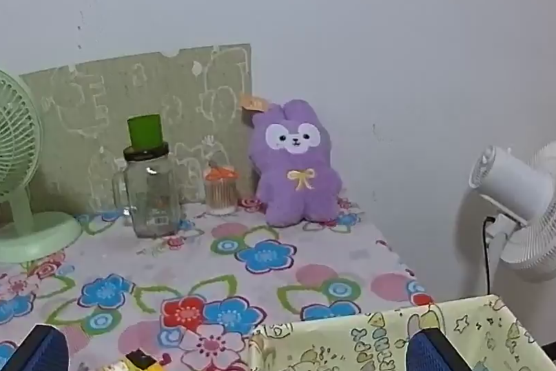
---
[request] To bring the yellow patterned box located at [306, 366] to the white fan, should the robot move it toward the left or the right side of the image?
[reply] right
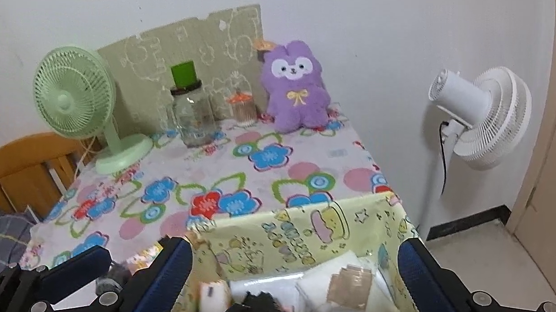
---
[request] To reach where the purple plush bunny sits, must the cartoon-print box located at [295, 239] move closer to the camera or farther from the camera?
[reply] farther
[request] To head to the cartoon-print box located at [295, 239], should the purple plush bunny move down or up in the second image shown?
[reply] down
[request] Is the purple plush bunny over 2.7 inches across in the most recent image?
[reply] yes
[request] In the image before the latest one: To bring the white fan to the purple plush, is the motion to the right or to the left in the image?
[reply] left
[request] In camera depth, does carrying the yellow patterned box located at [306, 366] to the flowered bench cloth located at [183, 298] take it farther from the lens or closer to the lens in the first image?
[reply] farther
